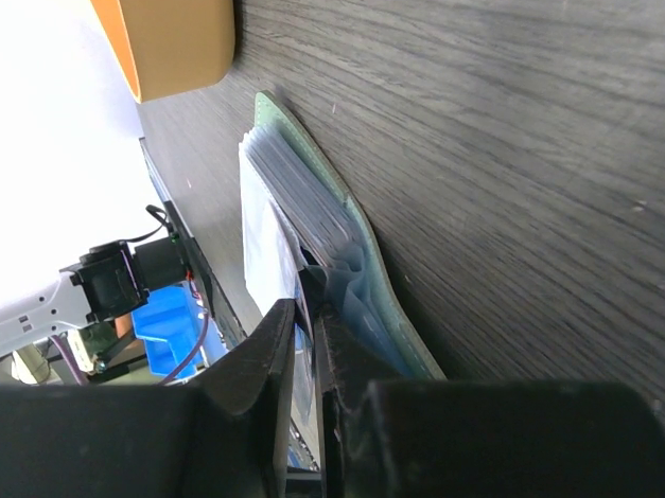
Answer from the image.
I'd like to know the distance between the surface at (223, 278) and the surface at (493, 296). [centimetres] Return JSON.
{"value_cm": 36.9}
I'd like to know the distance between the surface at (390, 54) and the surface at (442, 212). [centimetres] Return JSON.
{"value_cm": 3.7}
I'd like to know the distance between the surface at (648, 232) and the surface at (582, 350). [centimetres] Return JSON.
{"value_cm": 2.6}
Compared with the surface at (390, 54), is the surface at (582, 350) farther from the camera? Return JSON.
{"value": false}
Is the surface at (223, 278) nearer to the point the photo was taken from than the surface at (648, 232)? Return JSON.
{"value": false}
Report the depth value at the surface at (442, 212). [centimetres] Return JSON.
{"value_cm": 10.4}
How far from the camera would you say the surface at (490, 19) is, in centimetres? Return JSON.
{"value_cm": 7.6}
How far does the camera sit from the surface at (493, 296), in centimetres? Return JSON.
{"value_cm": 9.7}
